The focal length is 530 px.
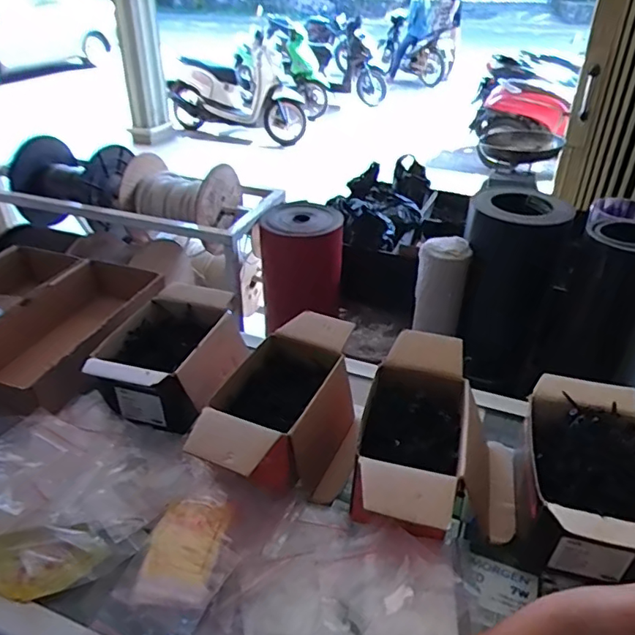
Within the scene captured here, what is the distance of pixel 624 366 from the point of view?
123.7 cm

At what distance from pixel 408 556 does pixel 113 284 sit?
1.757 ft

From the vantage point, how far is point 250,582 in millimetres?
399

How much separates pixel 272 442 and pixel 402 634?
16.3cm

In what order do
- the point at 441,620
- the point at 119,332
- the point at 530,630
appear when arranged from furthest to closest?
the point at 119,332 > the point at 441,620 > the point at 530,630

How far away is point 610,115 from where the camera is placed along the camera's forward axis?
77.81 inches

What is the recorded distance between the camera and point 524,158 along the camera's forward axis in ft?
5.28

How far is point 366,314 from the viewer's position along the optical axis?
5.723 feet

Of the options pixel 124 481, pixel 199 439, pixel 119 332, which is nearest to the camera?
pixel 199 439

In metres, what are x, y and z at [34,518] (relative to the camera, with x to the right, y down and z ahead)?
(-0.236, 0.167, 0.442)

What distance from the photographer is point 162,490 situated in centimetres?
46.2

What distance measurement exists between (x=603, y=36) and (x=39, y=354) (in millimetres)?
2053

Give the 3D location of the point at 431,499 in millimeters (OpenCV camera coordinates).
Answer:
(80, 128, 373)

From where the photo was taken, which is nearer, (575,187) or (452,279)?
(452,279)

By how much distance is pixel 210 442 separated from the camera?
0.42 m

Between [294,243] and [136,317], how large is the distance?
0.96 m

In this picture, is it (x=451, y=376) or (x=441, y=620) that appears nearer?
(x=441, y=620)

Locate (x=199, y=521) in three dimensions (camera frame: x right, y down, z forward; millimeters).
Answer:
(-97, 167, 434)

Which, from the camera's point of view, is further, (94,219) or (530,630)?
(94,219)

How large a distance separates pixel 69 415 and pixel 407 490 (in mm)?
350

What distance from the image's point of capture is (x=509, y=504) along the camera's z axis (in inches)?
18.03

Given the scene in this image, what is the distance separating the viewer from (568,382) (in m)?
0.48

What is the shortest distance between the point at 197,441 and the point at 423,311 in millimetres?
1014
